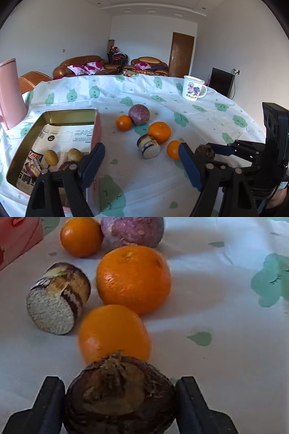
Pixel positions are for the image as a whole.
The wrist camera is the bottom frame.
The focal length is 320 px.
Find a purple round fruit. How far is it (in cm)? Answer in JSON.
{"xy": [132, 221], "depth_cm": 22.9}
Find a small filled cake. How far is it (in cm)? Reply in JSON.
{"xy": [59, 299], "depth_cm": 17.4}
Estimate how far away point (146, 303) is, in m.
0.19
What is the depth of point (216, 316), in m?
0.19
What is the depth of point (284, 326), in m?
0.17
